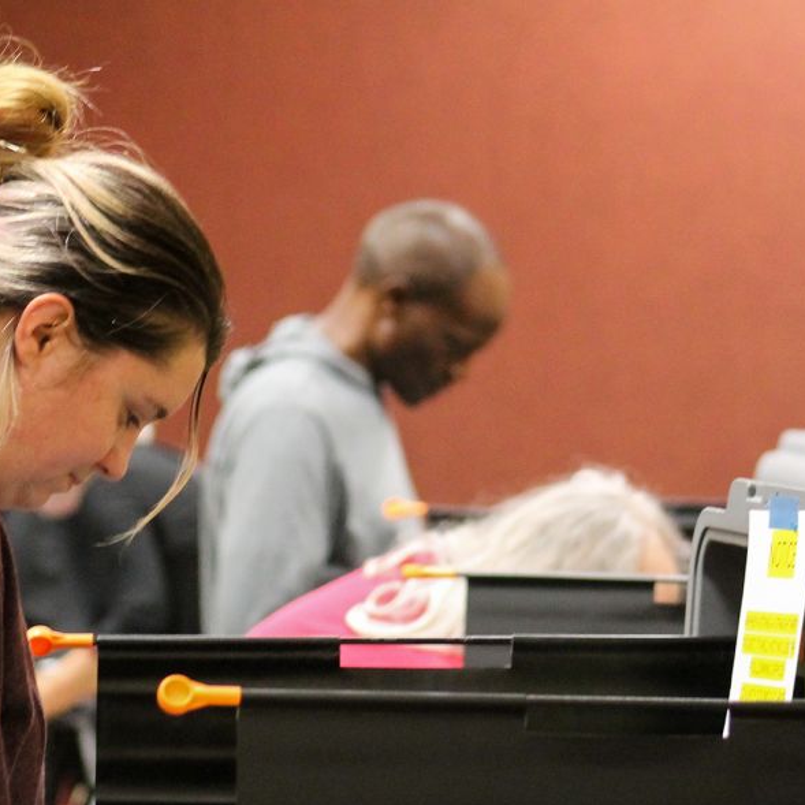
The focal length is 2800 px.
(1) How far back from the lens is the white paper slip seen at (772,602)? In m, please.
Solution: Somewhere near 1.837 metres.
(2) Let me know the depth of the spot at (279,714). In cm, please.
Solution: That's 158.9 centimetres.
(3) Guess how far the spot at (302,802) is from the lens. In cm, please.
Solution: The spot at (302,802) sits about 159.8 centimetres away.
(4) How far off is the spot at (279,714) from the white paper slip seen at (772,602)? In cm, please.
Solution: Around 40.5 centimetres.
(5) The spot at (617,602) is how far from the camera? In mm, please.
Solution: Roughly 2177 millimetres from the viewpoint.
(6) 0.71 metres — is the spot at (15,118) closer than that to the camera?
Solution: No.
